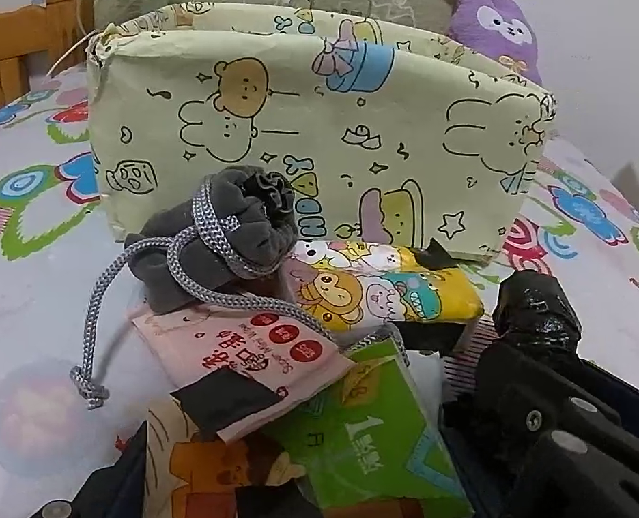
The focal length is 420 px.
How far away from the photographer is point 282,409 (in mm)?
87

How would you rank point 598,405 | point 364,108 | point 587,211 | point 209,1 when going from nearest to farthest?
point 598,405 < point 364,108 < point 587,211 < point 209,1

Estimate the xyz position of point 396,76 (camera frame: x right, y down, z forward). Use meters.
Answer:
(0.029, -0.068, 0.143)

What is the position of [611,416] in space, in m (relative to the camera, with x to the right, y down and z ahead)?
(0.063, 0.031, 0.069)

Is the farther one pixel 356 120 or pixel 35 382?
pixel 356 120

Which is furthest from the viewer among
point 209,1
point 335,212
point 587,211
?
point 209,1

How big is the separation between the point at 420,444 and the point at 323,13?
0.886 feet

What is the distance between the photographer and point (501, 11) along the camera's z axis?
493mm

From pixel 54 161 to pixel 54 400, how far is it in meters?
0.199

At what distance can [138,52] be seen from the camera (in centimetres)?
12.3

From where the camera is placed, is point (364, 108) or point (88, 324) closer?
point (88, 324)

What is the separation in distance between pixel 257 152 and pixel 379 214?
0.198ft

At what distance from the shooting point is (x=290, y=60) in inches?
5.33

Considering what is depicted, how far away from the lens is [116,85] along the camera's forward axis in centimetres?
13.0

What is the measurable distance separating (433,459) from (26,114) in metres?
0.439

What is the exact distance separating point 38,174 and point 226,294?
0.649ft

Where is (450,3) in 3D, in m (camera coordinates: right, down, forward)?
(0.203, -0.402, 0.542)

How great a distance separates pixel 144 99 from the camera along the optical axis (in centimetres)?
13.6

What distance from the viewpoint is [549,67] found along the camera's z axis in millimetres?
594

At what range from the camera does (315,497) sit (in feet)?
0.242

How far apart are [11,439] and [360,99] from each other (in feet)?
0.561

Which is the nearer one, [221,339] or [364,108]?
[221,339]

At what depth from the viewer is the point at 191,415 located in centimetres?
8.6
